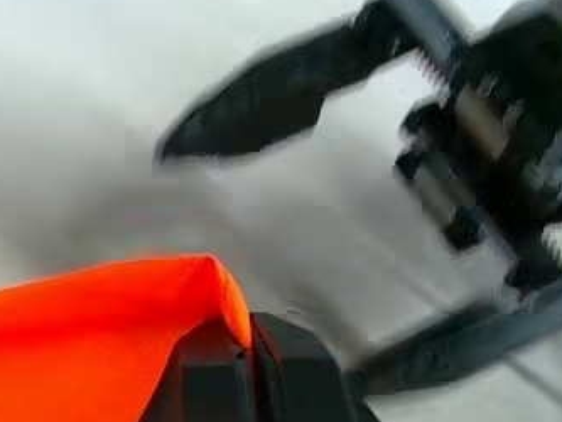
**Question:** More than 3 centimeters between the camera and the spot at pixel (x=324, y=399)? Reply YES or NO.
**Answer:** YES

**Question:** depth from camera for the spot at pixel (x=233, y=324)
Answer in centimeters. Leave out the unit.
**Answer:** 8.8

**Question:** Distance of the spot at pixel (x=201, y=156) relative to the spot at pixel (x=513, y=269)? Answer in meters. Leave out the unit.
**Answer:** 0.094

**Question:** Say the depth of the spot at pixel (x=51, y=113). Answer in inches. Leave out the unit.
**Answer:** 8.9

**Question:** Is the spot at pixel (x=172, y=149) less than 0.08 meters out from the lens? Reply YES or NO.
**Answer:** NO

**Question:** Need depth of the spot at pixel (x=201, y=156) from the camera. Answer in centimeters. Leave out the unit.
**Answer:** 19.3

